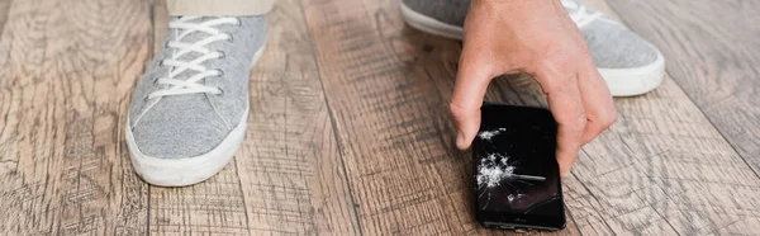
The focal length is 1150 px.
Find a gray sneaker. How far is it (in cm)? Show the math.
Pixel: (194, 99)
Edges: (155, 184), (232, 18)
Size in the image = sqrt((232 - 155)**2 + (184 - 18)**2) = 183 px
Physical size ~ 17.9 cm
Depth = focal length * physical size / size in the image = 1150 * 17.9 / 183 = 112.5 cm
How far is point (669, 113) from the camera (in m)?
1.20
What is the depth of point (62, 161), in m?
1.12
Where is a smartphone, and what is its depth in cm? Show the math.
Pixel: (517, 169)
Edges: (509, 105), (525, 229)
Size in the image = sqrt((525 - 509)**2 + (229 - 105)**2) = 125 px
Physical size ~ 11.6 cm
Depth = focal length * physical size / size in the image = 1150 * 11.6 / 125 = 106.7 cm
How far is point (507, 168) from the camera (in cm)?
108.0
